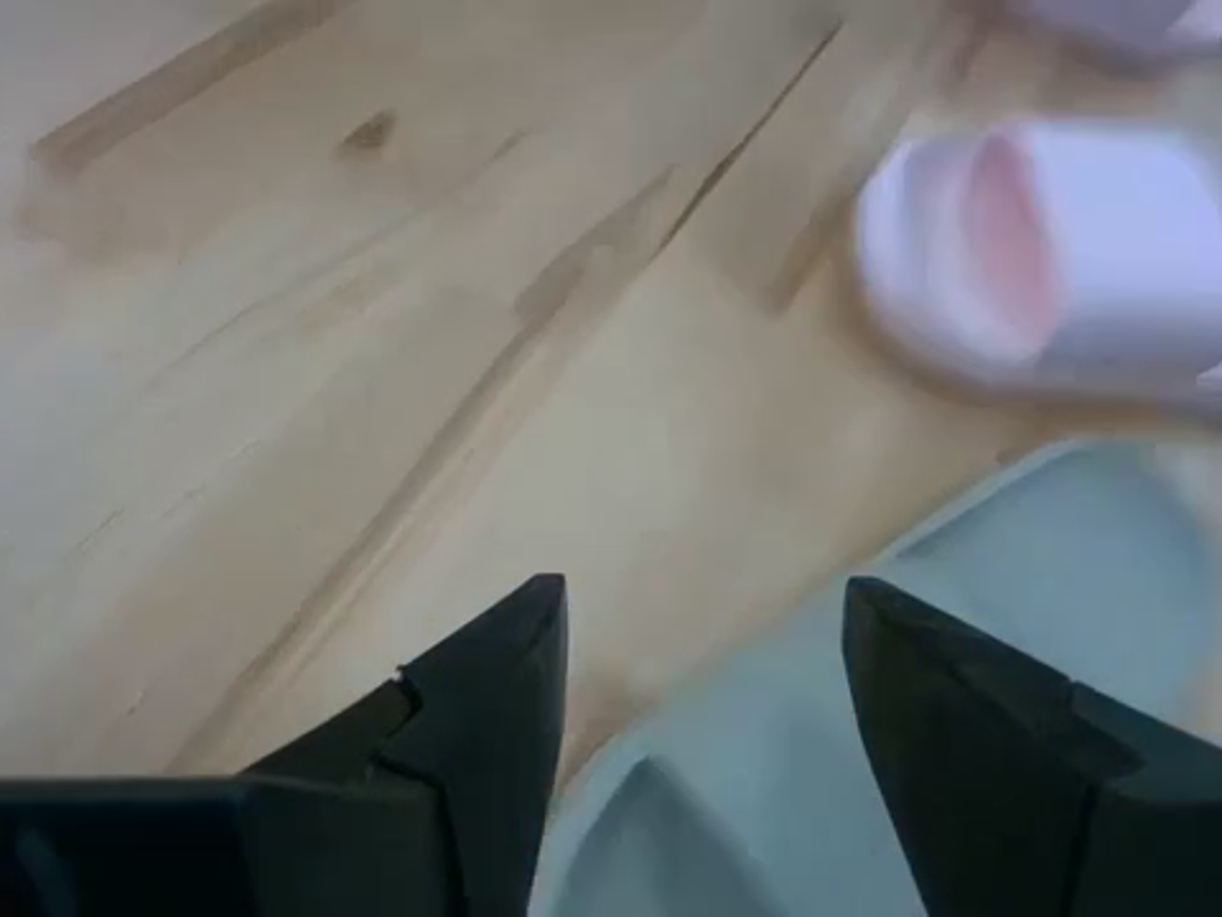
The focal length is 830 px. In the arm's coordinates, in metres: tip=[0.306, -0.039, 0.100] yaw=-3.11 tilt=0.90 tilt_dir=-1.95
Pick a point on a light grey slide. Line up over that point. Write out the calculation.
Light grey slide: at (719, 816)
Going straight down, the gripper lands at: (488, 718)
Gap right in the image: about 0.035 m
Gap up in the image: about -0.021 m
Image right, in the arm's axes = (cos(yaw), sin(yaw)) = (cos(-3.11), sin(-3.11)) = (-1.000, -0.032)
Image up, in the arm's axes = (-sin(yaw), cos(yaw)) = (0.032, -1.000)
Move = gap right * image right + gap up * image up = 0.035 * (-1.000, -0.032) + (-0.021) * (0.032, -1.000) = (-0.036, 0.020) m
New position = tip + move = (0.306, -0.039) + (-0.036, 0.020) = (0.270, -0.019) m
Distance to move = sqrt((-0.036)^2 + 0.020^2) = 0.041 m
Lined up to begin with (within 0.02 m)? 0.041 >= 0.02, so no
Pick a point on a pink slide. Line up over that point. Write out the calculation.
Pink slide: at (1070, 268)
Going straight down, the gripper lands at: (488, 718)
Gap right in the image: about 0.157 m
Gap up in the image: about 0.138 m
Image right, in the arm's axes = (cos(yaw), sin(yaw)) = (cos(-3.11), sin(-3.11)) = (-1.000, -0.032)
Image up, in the arm's axes = (-sin(yaw), cos(yaw)) = (0.032, -1.000)
Move = gap right * image right + gap up * image up = 0.157 * (-1.000, -0.032) + 0.138 * (0.032, -1.000) = (-0.153, -0.143) m
New position = tip + move = (0.306, -0.039) + (-0.153, -0.143) = (0.153, -0.182) m
Distance to move = sqrt((-0.153)^2 + (-0.143)^2) = 0.209 m
Lined up to begin with (within 0.02 m)? 0.209 >= 0.02, so no
